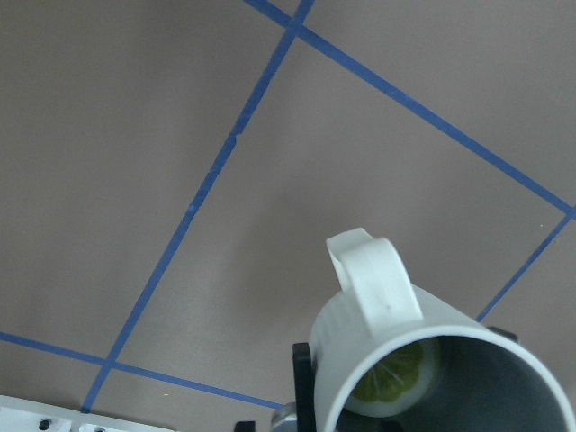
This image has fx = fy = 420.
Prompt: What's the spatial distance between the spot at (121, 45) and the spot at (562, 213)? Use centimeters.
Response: 50.0 cm

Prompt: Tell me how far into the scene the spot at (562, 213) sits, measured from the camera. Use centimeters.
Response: 49.1 cm

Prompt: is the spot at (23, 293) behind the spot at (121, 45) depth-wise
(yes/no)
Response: yes

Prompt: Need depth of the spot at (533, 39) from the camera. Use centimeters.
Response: 38.8 cm

